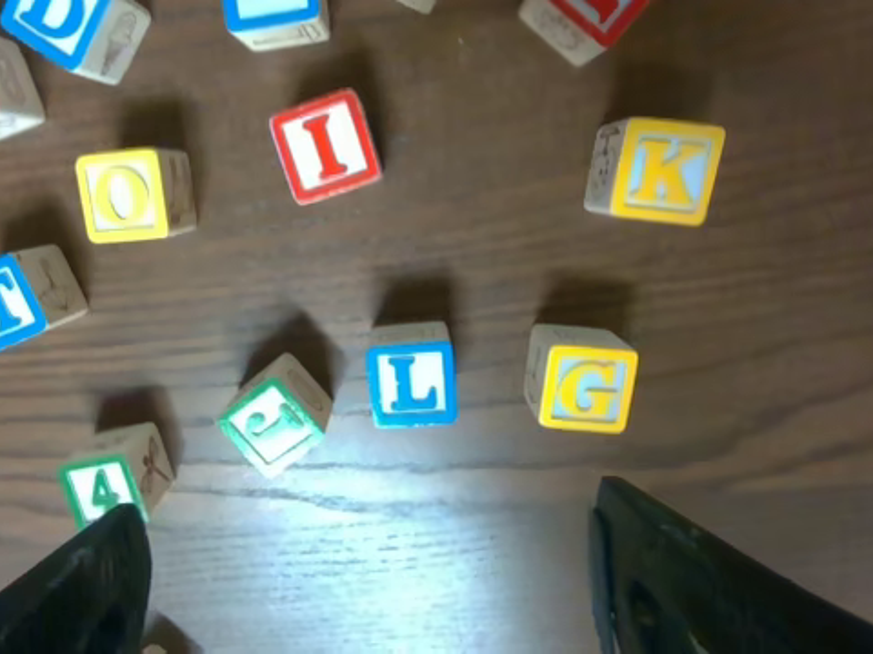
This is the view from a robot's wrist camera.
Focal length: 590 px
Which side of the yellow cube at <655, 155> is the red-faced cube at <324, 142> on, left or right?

Left.

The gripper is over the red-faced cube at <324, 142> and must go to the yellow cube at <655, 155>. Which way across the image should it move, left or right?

Right.

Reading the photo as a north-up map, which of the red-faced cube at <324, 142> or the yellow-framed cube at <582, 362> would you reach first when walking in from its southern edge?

The yellow-framed cube.

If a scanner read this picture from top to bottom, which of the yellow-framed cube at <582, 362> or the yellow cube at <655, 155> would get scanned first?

The yellow cube.

